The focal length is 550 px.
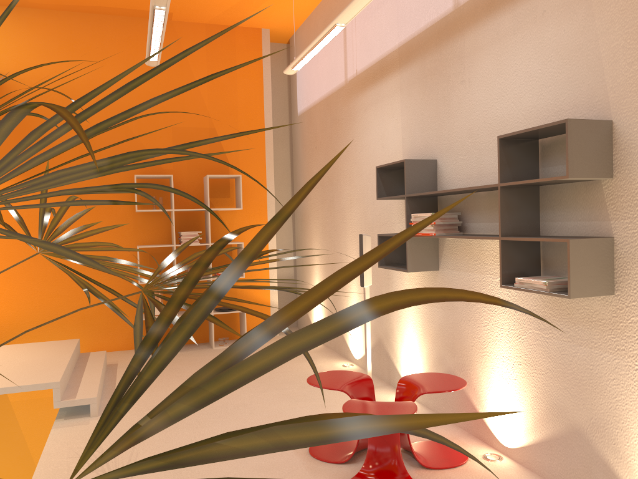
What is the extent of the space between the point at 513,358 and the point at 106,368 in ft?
13.6

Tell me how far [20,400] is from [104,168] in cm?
612

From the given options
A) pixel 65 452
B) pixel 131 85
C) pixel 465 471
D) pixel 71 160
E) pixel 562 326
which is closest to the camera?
pixel 131 85

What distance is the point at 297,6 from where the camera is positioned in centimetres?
621

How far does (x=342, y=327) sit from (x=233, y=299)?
64cm

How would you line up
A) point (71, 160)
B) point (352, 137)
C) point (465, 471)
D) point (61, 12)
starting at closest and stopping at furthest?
1. point (71, 160)
2. point (465, 471)
3. point (352, 137)
4. point (61, 12)

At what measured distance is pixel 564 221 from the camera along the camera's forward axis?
2.79 meters

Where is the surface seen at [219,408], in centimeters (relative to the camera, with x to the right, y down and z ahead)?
(-78, 131, 431)

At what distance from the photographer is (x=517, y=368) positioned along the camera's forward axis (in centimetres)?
317

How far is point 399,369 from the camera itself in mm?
4608

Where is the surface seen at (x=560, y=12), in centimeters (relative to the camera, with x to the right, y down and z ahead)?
(121, -113, 276)

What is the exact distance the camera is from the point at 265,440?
0.64 metres

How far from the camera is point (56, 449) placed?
359 centimetres

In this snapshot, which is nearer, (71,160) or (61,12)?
(71,160)

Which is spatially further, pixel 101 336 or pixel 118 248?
pixel 101 336

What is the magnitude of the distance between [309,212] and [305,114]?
1.21 metres

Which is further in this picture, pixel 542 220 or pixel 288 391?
pixel 288 391

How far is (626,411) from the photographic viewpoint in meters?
2.48

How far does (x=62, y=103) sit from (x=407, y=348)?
463cm

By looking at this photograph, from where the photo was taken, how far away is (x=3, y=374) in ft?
14.2

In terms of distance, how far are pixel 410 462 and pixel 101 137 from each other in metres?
4.95

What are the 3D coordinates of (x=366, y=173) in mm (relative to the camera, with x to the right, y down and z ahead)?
(434, -607, 5102)

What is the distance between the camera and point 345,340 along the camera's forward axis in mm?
5761
